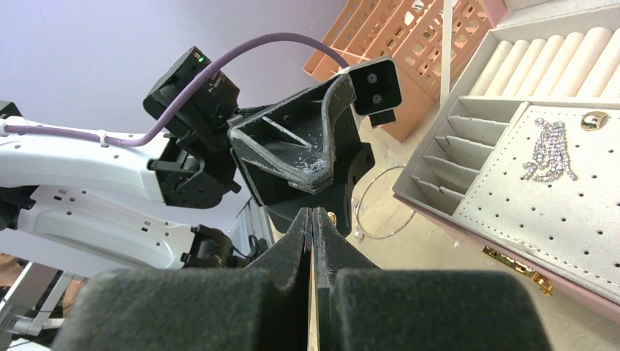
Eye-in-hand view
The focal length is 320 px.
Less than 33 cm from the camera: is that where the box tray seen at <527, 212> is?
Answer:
yes
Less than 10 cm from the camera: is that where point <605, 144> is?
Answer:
no
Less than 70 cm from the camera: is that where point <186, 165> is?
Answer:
yes
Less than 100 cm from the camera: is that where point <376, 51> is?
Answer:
yes
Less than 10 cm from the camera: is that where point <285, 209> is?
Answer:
no
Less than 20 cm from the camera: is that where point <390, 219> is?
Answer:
no
